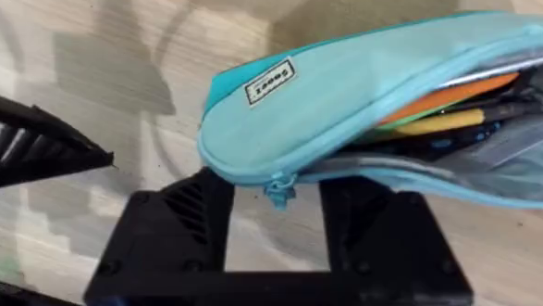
deeper of the surface at <72, 250> and the surface at <276, 156>: surface at <72, 250>
nearest to cam (the surface at <429, 78>|the surface at <302, 36>): surface at <429, 78>
distance from camera to the surface at <438, 9> (cm): 22.3
sensor-to-surface at <66, 94> distance (cm): 24.7
the surface at <340, 31> camera distance (cm): 22.8
the surface at <72, 250> distance from the surface at <302, 36> (cm): 26.2
estimated 3D distance, the surface at <276, 156> to the surface at <438, 9> (cm): 15.0
